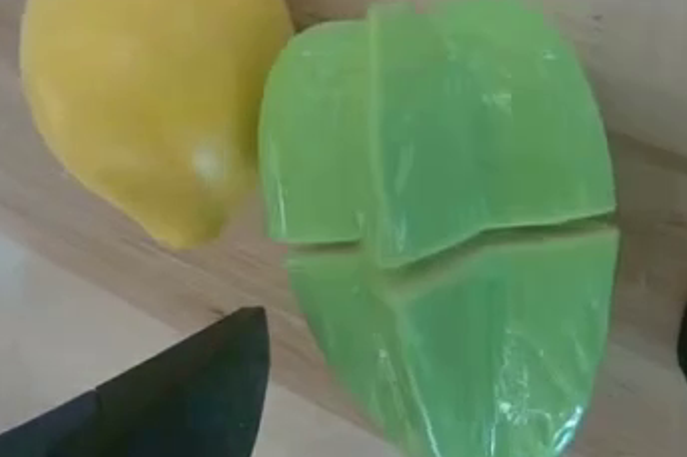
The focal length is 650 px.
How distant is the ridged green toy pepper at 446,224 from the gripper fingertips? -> The ridged green toy pepper at 446,224 is 35 millimetres away.
